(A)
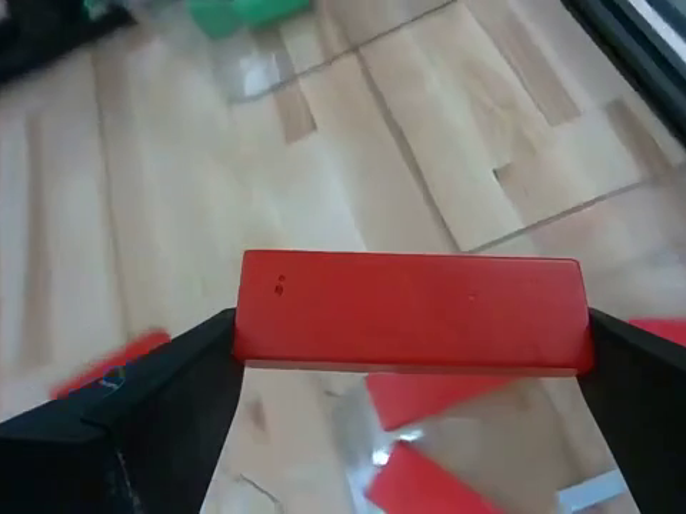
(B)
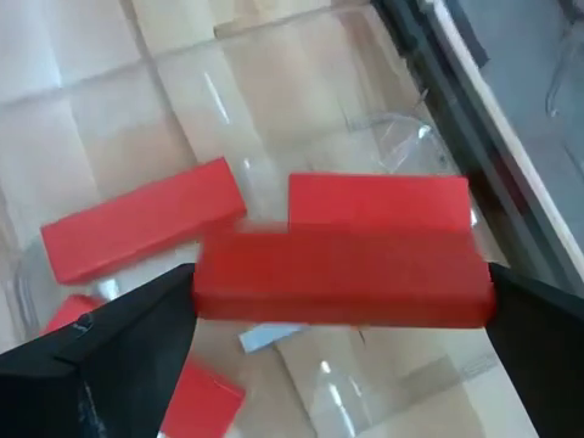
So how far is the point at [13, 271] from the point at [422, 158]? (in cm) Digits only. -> 21.7
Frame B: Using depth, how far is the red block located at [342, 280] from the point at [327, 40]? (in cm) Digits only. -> 18.4
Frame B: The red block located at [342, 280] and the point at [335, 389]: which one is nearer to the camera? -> red block located at [342, 280]
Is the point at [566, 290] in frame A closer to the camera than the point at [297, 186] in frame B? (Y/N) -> Y
